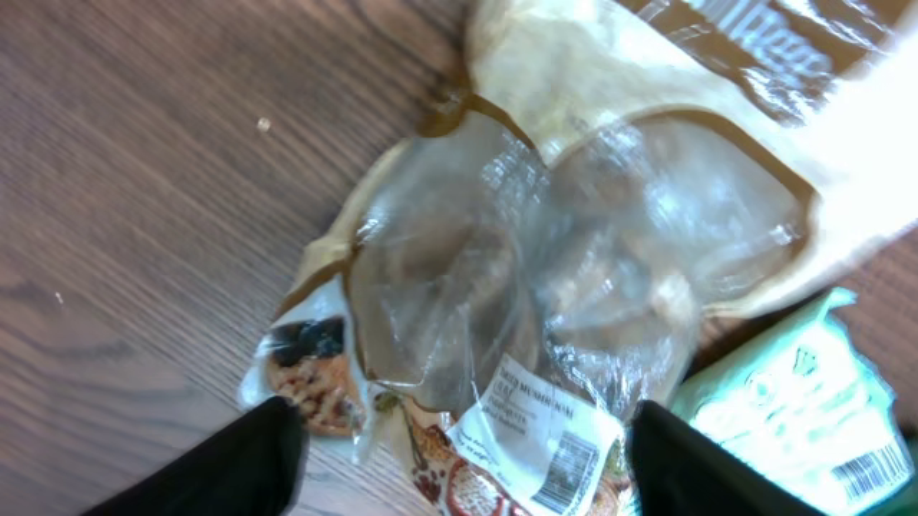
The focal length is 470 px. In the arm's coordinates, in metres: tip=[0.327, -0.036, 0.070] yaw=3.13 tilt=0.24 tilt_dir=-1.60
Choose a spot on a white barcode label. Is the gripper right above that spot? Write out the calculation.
White barcode label: at (552, 432)
Where the gripper would land: (455, 389)
Gap right in the picture ≈ 0.023 m
Gap up in the picture ≈ -0.010 m
Picture right, in the arm's axes = (cos(yaw), sin(yaw)) = (cos(3.13), sin(3.13)) = (-1.000, 0.012)
Picture up, in the arm's axes = (-sin(yaw), cos(yaw)) = (-0.012, -1.000)
Move = gap right × picture right + gap up × picture up = 0.023 × (-1.000, 0.012) + (-0.010) × (-0.012, -1.000) = (-0.023, 0.010) m
New position = tip + move = (0.327, -0.036) + (-0.023, 0.010) = (0.304, -0.026) m
Length of the move = √((-0.023)² + 0.010²) = 0.025 m
Lined up (within 0.02 m)? 0.025 ≥ 0.02, so no
